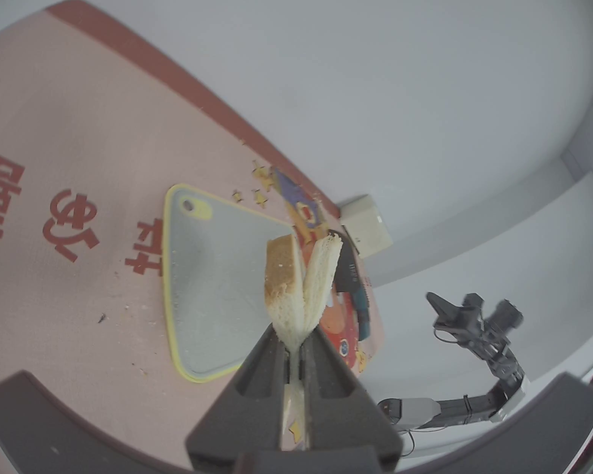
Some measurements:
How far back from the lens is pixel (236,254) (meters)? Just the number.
0.280
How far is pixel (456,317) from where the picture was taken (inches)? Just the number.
12.1
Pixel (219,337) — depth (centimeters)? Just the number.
19.6
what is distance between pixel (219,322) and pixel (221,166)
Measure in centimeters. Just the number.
26.7
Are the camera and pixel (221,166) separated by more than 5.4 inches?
Yes.
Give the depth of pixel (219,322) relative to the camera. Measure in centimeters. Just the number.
20.6
